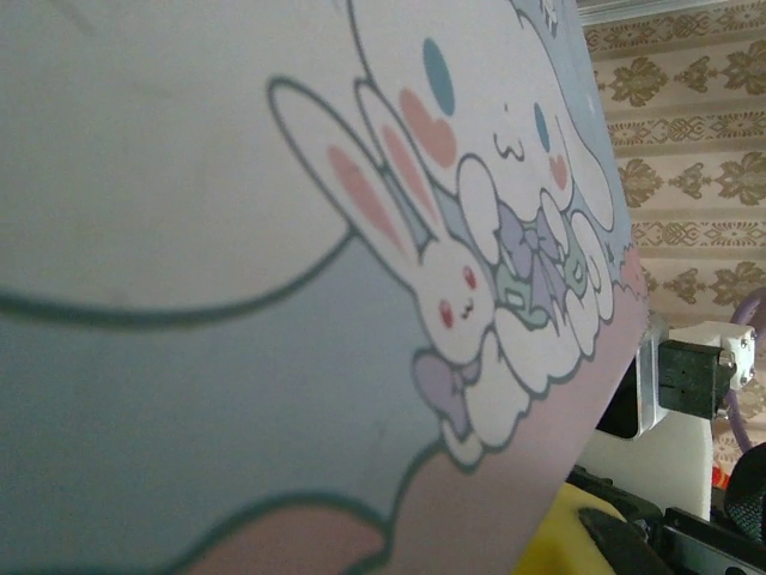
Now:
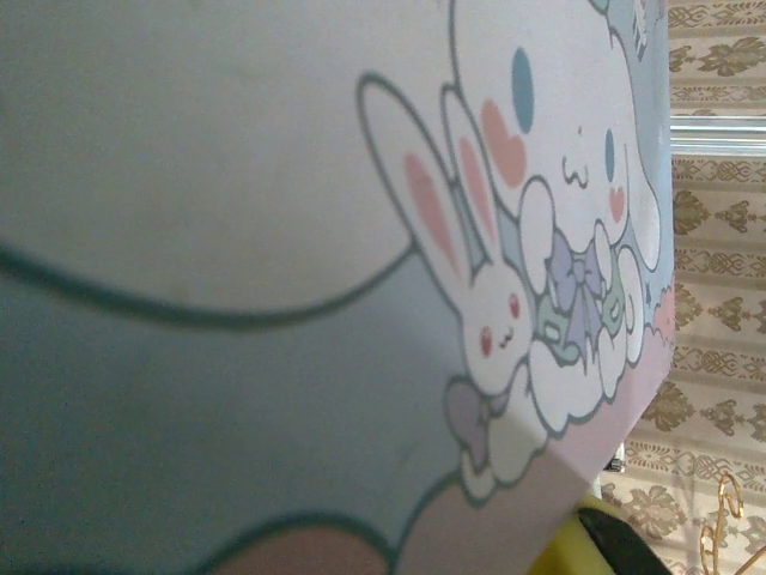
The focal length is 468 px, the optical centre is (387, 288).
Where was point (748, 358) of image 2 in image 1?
out of view
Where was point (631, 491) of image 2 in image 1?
hidden
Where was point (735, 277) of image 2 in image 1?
out of view
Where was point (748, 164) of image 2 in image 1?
out of view
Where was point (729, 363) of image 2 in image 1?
out of view
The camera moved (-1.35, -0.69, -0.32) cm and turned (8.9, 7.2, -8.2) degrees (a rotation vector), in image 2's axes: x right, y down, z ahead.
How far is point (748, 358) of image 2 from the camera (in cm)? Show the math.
Match in image 1: out of view, so can't triangulate
Depth ≈ 62.3 cm
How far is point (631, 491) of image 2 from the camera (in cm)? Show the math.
Match in image 1: hidden, so can't triangulate
Depth ≈ 63.0 cm
